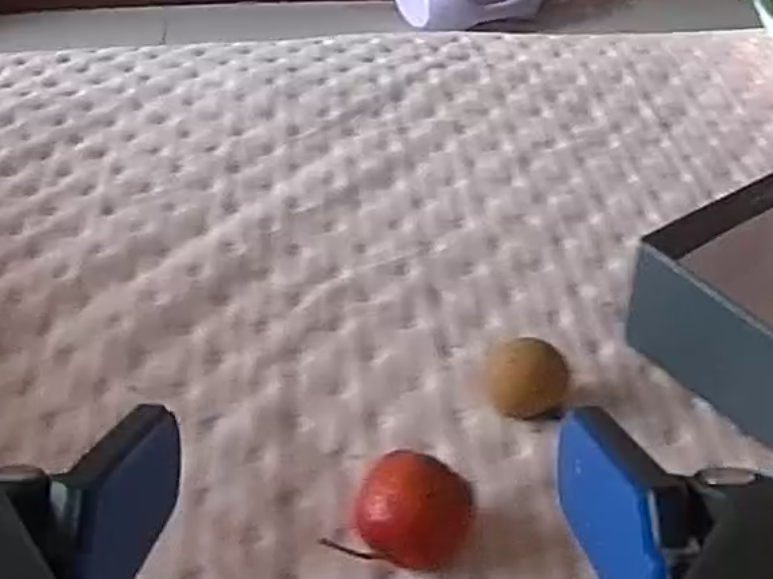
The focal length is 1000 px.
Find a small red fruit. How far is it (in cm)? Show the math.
Location: (411, 510)
Endpoints: (354, 492), (471, 531)
Apparent size = √((471 - 354)² + (531 - 492)²) = 123 px
True size ≈ 3.2 cm
Distance = focal length × true size / apparent size = 1000 × 3.2 / 123 = 26.0 cm
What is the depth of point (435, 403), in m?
0.31
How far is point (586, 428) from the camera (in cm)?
13.7
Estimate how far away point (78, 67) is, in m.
0.51
